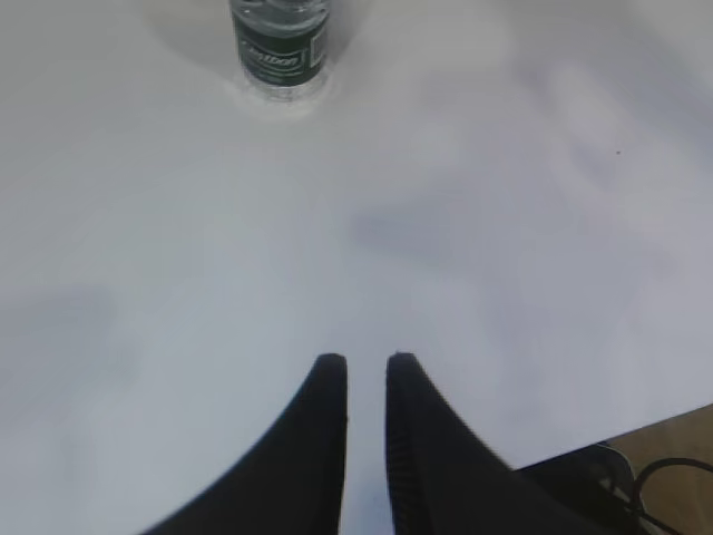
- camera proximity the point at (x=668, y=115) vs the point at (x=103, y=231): the point at (x=103, y=231)
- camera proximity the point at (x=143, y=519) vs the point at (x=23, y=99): the point at (x=143, y=519)
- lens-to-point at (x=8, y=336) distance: 34 cm
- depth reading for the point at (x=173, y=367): 34 cm
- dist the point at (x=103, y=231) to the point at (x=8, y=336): 8 cm
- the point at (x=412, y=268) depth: 37 cm
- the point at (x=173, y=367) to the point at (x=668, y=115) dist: 40 cm
